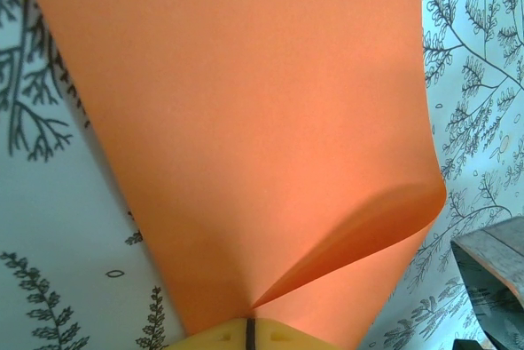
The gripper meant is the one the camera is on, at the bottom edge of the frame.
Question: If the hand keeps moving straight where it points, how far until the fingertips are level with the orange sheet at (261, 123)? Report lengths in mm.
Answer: Approximately 6 millimeters.

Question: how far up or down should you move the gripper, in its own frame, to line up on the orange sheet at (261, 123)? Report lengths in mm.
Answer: Up: 56 millimeters.

